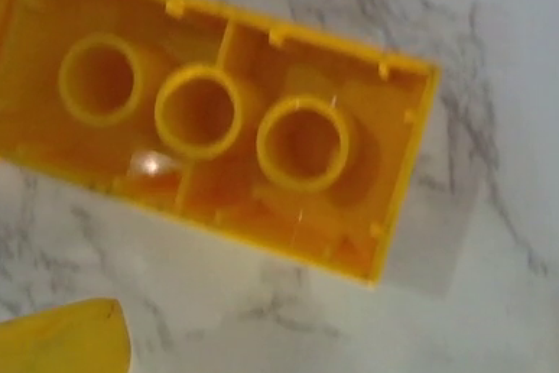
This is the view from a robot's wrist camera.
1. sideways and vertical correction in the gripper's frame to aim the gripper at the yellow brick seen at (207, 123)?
2.6 centimetres to the left, 3.2 centimetres up
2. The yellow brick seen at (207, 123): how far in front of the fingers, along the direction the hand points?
Approx. 1.2 centimetres
